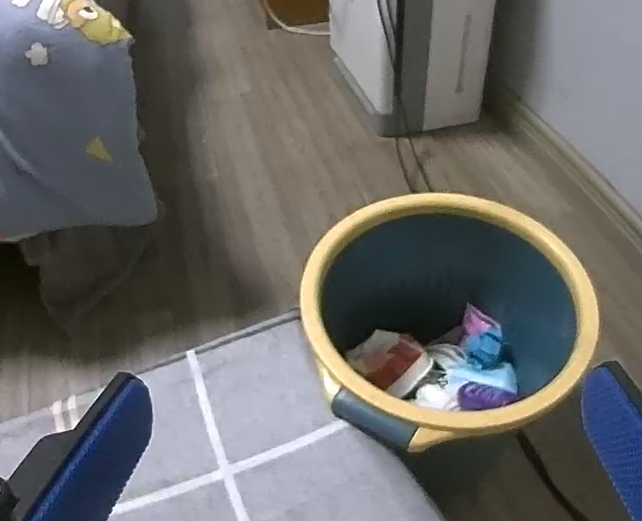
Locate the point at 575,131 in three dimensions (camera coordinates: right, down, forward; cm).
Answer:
(45.9, -23.1, 87.6)

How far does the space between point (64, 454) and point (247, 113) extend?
1.141 metres

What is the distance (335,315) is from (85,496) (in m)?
0.441

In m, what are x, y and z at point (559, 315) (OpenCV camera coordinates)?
(0.225, 0.055, 0.475)

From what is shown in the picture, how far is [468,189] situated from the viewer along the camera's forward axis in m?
0.949

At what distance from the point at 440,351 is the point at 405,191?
0.411 metres

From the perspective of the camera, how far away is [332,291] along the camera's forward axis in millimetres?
498

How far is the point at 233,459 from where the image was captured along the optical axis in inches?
15.30

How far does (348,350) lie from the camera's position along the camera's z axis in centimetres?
56.5

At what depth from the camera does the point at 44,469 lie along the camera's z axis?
0.258 ft

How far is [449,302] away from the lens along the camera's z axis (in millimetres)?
604

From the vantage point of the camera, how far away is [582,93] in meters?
0.825

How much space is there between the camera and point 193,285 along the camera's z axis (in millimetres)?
818

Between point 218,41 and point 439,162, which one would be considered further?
point 218,41

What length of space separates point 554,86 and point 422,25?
0.892 ft

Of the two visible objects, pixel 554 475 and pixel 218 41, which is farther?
pixel 218 41

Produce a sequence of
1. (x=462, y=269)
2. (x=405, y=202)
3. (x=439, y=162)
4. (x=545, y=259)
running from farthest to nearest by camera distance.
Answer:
(x=439, y=162)
(x=462, y=269)
(x=405, y=202)
(x=545, y=259)

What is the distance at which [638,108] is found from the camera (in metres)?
0.700

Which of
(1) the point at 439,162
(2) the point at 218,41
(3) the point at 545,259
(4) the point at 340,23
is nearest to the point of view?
(3) the point at 545,259

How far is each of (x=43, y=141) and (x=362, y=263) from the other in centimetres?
40.1

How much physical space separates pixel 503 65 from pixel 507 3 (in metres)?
0.139

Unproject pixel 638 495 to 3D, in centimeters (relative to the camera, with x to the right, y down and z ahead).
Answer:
(5.7, 4.4, 7.9)
